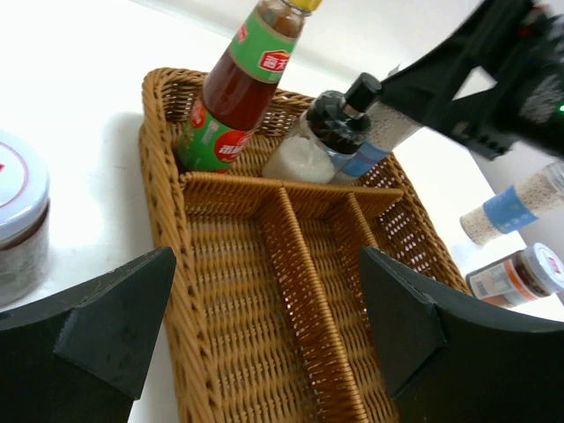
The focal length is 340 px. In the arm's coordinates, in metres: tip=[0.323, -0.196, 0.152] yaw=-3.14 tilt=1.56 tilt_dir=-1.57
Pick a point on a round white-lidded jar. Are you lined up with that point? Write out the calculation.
Round white-lidded jar: at (24, 175)
Where the gripper would land, going straight down: (203, 316)
Error right in the image ≈ -0.106 m
Error up in the image ≈ 0.035 m
Image right, in the arm's axes = (cos(yaw), sin(yaw)) = (cos(-3.14), sin(-3.14)) = (-1.000, -0.002)
Image up, in the arm's axes = (-sin(yaw), cos(yaw)) = (0.002, -1.000)
Move = error right × image right + error up × image up = -0.106 × (-1.000, -0.002) + 0.035 × (0.002, -1.000) = (0.106, -0.035) m
New position = tip + move = (0.323, -0.196) + (0.106, -0.035) = (0.429, -0.231) m
Length of the move = √(0.106² + (-0.035)²) = 0.112 m
Lined up (within 0.02 m)? 0.112 ≥ 0.02, so no
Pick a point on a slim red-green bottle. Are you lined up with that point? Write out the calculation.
Slim red-green bottle: at (232, 105)
Where the gripper would land, going straight down: (203, 316)
Error right in the image ≈ -0.016 m, after correcting for the viewing angle (in raw pixels, the point is right of the landing spot)
Error up in the image ≈ 0.135 m
Image right, in the arm's axes = (cos(yaw), sin(yaw)) = (cos(-3.14), sin(-3.14)) = (-1.000, -0.002)
Image up, in the arm's axes = (-sin(yaw), cos(yaw)) = (0.002, -1.000)
Move = error right × image right + error up × image up = -0.016 × (-1.000, -0.002) + 0.135 × (0.002, -1.000) = (0.016, -0.135) m
New position = tip + move = (0.323, -0.196) + (0.016, -0.135) = (0.339, -0.331) m
Length of the move = √(0.016² + (-0.135)²) = 0.136 m
Lined up (within 0.02 m)? 0.136 ≥ 0.02, so no
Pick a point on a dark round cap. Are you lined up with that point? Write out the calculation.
Dark round cap: at (365, 92)
Where the gripper would land, going straight down: (203, 316)
Error right in the image ≈ 0.080 m
Error up in the image ≈ 0.171 m
Image right, in the arm's axes = (cos(yaw), sin(yaw)) = (cos(-3.14), sin(-3.14)) = (-1.000, -0.002)
Image up, in the arm's axes = (-sin(yaw), cos(yaw)) = (0.002, -1.000)
Move = error right × image right + error up × image up = 0.080 × (-1.000, -0.002) + 0.171 × (0.002, -1.000) = (-0.080, -0.171) m
New position = tip + move = (0.323, -0.196) + (-0.080, -0.171) = (0.243, -0.367) m
Length of the move = √((-0.080)² + (-0.171)²) = 0.189 m
Lined up (within 0.02 m)? 0.189 ≥ 0.02, so no
